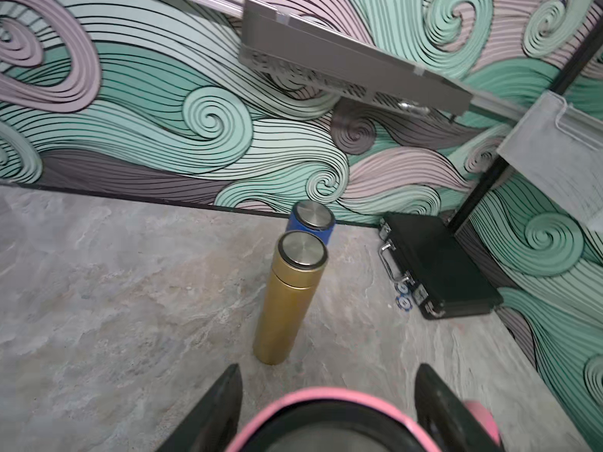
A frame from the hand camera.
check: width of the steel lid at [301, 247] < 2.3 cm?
no
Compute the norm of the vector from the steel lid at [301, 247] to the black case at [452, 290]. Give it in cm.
43
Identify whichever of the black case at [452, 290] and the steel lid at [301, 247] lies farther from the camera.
black case
